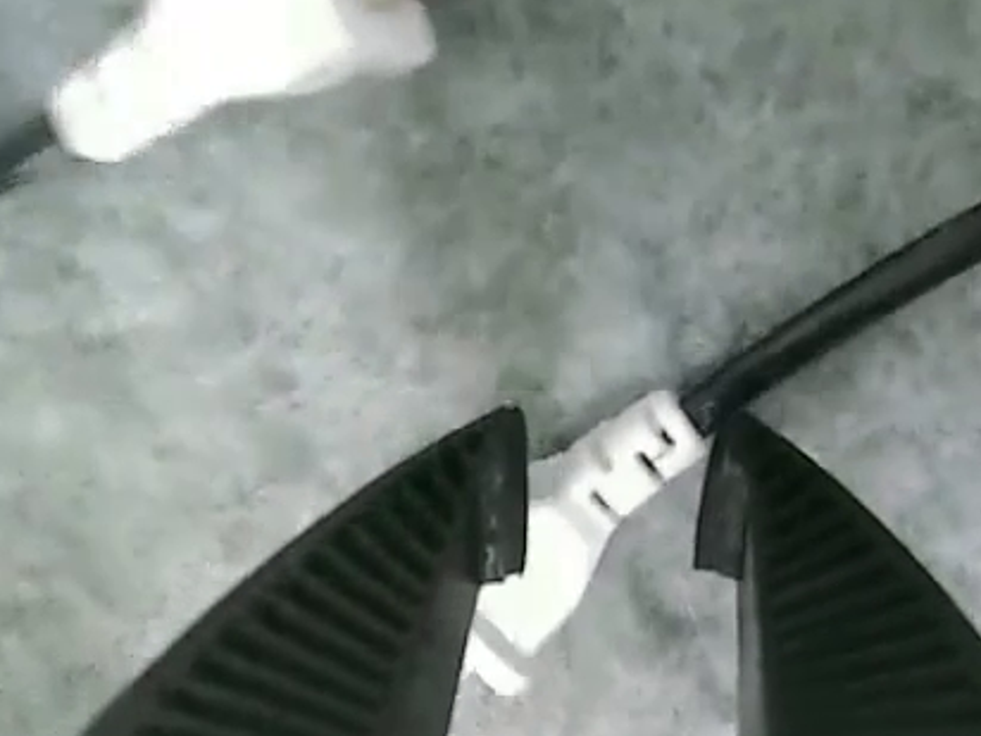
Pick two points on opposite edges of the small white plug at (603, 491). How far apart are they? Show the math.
Physical size ≈ 4.2 cm
Edge pixels: (470, 666), (677, 396)
Size in pixels = √((677 - 470)² + (666 - 396)²) = 340 px
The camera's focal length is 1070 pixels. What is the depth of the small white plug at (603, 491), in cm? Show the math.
Distance from the camera = focal length · physical size / size in pixels = 1070 · 4.2 / 340 = 13.2 cm
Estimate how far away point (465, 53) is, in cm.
11.3
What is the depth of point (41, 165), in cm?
12.0
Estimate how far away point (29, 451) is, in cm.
13.4
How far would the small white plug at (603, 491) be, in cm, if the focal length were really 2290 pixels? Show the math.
Distance from the camera = focal length · physical size / size in pixels = 2290 · 4.2 / 340 = 28.3 cm
